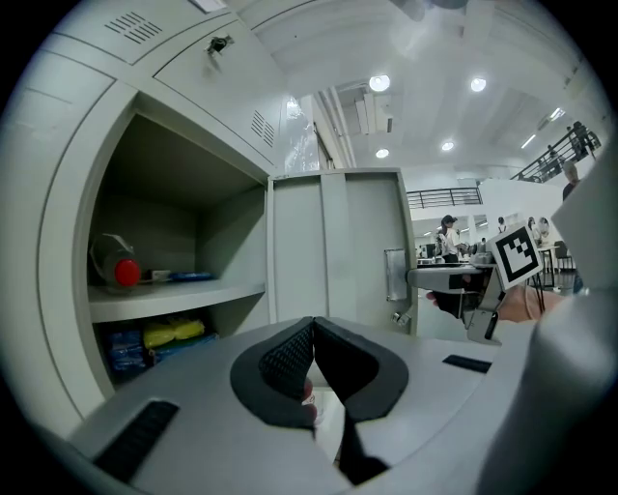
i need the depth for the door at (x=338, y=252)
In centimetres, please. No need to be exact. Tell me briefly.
The door at (x=338, y=252) appears at a camera distance of 24 cm.
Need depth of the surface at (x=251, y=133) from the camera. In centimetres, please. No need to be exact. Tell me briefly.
The estimated depth of the surface at (x=251, y=133) from the camera is 21 cm.
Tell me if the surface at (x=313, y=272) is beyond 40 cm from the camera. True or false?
False.
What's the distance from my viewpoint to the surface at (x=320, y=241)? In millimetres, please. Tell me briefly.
The distance from the camera to the surface at (x=320, y=241) is 247 mm.
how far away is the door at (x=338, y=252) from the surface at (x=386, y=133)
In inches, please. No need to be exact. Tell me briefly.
Between the surface at (x=386, y=133) and the door at (x=338, y=252), the distance is 217 in.
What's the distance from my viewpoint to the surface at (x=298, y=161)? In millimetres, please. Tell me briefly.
Relative to the camera, the surface at (x=298, y=161) sits at a depth of 491 mm.
